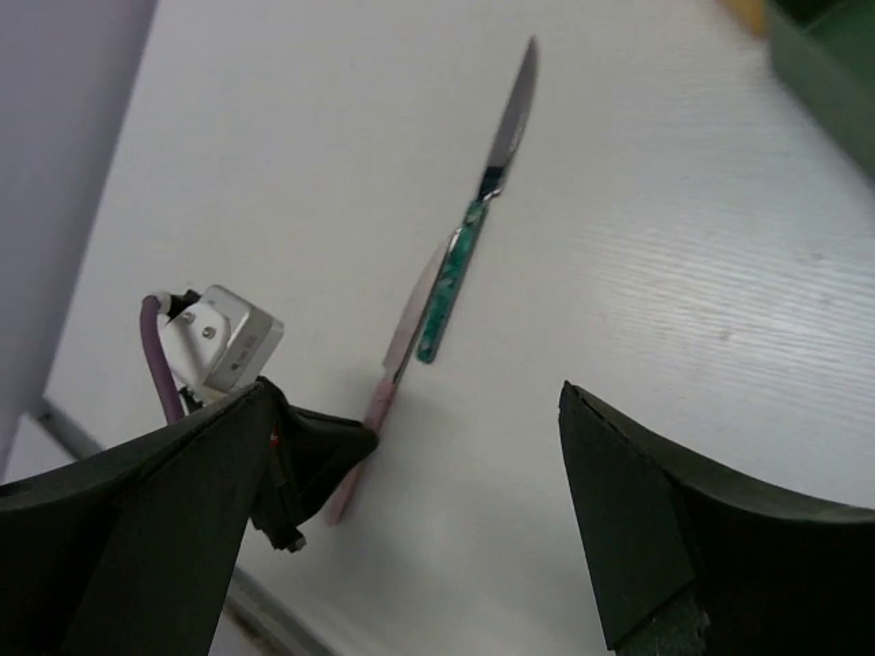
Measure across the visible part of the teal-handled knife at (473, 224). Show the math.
Real span: about 22.1 cm
Edges: (421, 361), (537, 60)
Span in pixels = sqrt((537 - 421)^2 + (361 - 60)^2) = 323 px
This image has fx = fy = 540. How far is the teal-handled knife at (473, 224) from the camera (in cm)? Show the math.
Distance = focal length * real span / span in pixels = 540 * 22.1 / 323 = 36.9 cm
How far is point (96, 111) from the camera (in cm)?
69.6
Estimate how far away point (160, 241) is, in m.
0.592
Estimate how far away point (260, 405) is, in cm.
13.8
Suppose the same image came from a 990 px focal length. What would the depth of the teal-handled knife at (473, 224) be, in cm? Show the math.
Distance = focal length * real span / span in pixels = 990 * 22.1 / 323 = 67.7 cm
